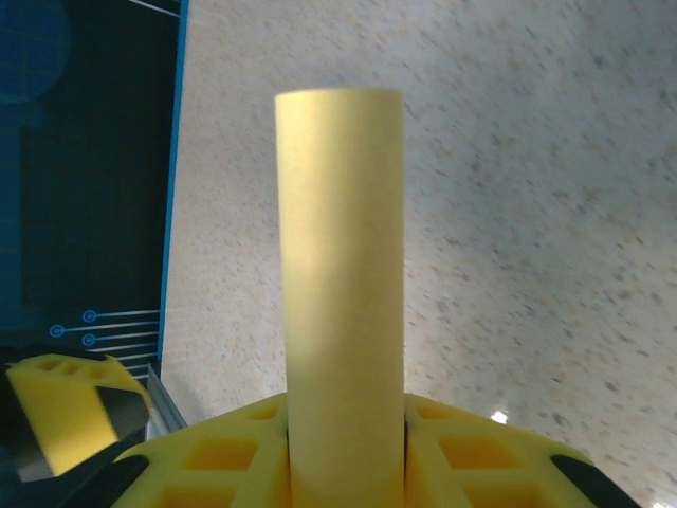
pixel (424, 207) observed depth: 8.9 inches
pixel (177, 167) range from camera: 21.7 inches
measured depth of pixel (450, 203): 8.4 inches
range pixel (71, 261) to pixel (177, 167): 7.7 inches
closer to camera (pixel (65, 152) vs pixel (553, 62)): Pixel (553, 62)
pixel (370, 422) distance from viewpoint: 2.5 inches
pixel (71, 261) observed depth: 22.1 inches
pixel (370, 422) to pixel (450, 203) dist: 6.5 inches
